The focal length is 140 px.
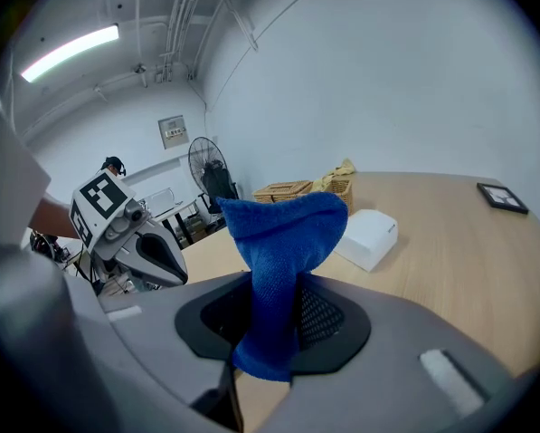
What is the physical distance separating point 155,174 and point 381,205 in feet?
9.979

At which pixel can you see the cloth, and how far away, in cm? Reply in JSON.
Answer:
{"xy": [282, 250], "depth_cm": 9.1}

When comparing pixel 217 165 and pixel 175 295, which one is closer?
pixel 175 295

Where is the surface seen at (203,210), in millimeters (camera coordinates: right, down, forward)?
(-1293, -106, 2551)

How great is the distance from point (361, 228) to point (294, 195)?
0.201m

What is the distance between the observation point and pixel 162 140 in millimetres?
1926

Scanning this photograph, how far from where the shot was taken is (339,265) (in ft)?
0.736

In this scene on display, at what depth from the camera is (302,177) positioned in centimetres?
115.4

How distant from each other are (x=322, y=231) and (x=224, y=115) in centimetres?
232.1

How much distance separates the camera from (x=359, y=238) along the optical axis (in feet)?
0.633

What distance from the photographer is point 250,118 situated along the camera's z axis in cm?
131.9

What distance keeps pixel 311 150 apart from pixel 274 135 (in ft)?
1.444

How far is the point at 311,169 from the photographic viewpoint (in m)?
1.045

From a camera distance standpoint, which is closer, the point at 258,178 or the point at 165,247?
the point at 165,247

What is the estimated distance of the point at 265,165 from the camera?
4.882 ft

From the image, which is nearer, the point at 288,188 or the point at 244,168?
the point at 288,188

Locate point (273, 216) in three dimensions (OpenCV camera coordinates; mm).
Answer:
(2, 0, 94)

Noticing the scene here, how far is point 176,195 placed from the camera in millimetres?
2363
